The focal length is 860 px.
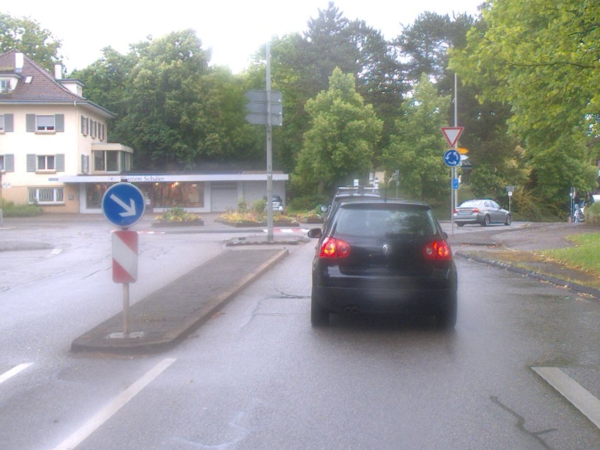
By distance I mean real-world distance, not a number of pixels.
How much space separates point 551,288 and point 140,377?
360 inches

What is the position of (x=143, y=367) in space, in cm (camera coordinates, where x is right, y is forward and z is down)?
(-146, 826, 128)

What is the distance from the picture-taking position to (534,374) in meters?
7.58

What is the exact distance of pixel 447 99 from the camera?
68357mm

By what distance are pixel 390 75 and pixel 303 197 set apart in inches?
545

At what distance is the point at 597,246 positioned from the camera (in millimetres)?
21054

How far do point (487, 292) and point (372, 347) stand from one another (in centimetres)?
560

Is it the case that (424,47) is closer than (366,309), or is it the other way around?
(366,309)

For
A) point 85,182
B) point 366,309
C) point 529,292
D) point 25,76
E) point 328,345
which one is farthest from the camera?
point 25,76

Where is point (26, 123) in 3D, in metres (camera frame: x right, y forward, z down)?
(-22.76, 73.41, -8.12)

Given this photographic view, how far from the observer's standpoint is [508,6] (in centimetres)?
1996

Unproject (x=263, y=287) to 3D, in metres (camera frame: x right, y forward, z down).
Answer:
(-0.61, 14.40, 0.98)

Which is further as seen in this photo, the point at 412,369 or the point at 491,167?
the point at 491,167

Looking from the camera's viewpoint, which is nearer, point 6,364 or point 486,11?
point 6,364

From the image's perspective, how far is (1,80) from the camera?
7434 cm

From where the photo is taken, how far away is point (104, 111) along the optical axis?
80.7 m

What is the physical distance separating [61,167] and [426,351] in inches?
2691

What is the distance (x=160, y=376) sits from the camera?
7.36m

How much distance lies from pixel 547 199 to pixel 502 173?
6386 millimetres

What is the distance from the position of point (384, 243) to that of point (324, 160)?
55.5m

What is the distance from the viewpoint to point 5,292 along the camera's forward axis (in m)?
14.8

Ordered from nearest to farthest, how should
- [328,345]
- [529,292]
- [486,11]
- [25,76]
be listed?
[328,345], [529,292], [486,11], [25,76]

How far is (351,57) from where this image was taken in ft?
246
